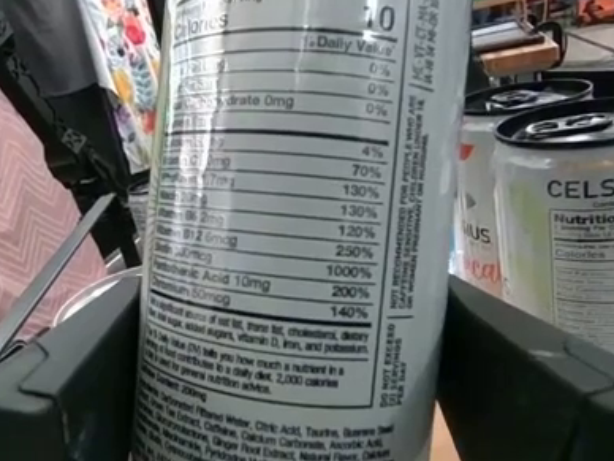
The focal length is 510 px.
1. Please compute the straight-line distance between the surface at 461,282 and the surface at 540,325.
Best guess: 2.0 cm.
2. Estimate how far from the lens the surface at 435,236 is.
Close to 7.7 cm.
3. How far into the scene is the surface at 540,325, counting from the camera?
The depth is 8.3 cm.
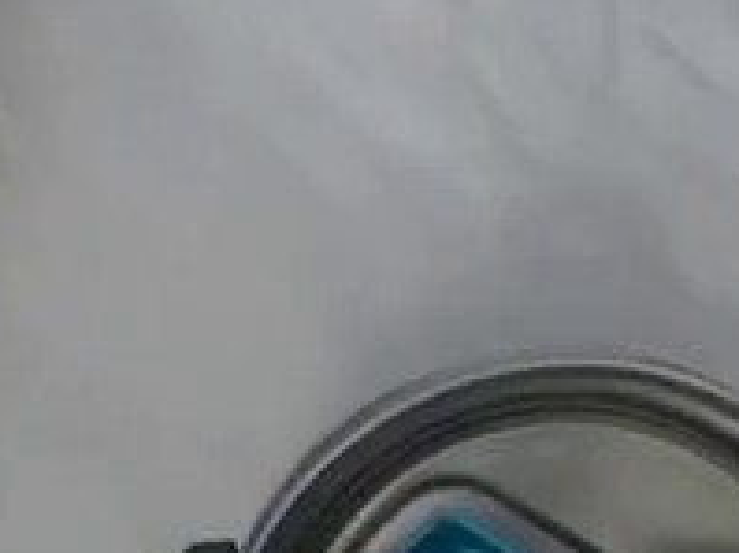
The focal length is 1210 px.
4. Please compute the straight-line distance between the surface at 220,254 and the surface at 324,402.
Best guess: 3.4 cm.
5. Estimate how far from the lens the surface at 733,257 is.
Close to 21.3 cm.
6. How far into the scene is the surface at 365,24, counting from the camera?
The depth is 22.5 cm.
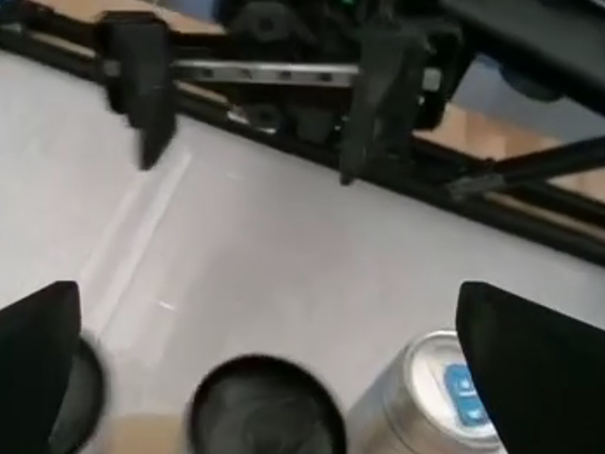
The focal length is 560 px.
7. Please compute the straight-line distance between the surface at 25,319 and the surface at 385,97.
Best guess: 19.2 cm.
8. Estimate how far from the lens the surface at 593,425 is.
Close to 8.1 cm.
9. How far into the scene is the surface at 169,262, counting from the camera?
The depth is 44.2 cm.
